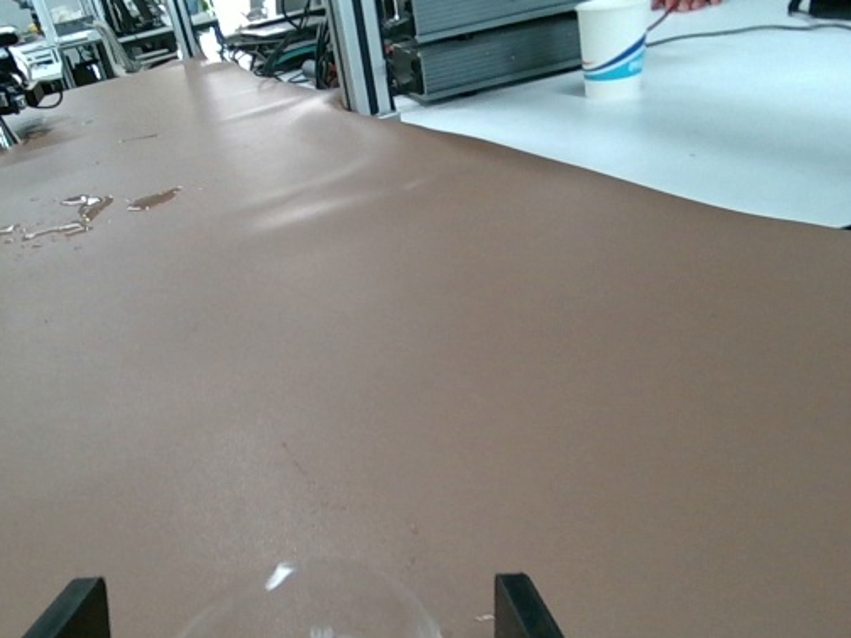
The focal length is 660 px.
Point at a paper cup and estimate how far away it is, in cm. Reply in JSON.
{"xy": [614, 43], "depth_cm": 61.2}
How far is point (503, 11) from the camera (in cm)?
72.7
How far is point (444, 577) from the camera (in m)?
0.190
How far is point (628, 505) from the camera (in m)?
0.199
